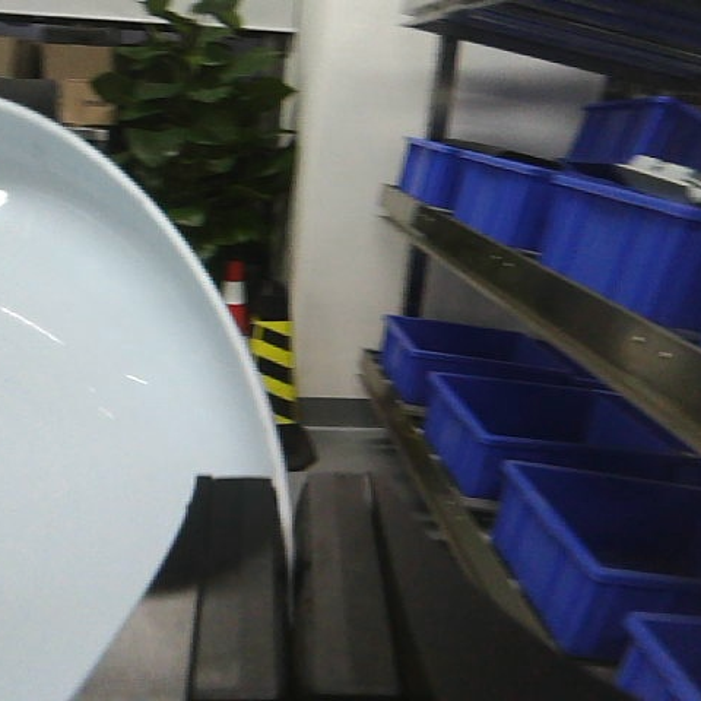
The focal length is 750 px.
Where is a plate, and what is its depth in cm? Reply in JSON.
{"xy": [37, 373], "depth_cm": 15.9}
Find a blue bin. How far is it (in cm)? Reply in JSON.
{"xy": [513, 419], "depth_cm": 197.8}
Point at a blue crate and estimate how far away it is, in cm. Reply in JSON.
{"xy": [653, 254], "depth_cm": 103.9}
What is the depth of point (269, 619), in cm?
7.9
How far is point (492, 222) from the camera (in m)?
1.530
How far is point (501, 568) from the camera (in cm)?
142.5
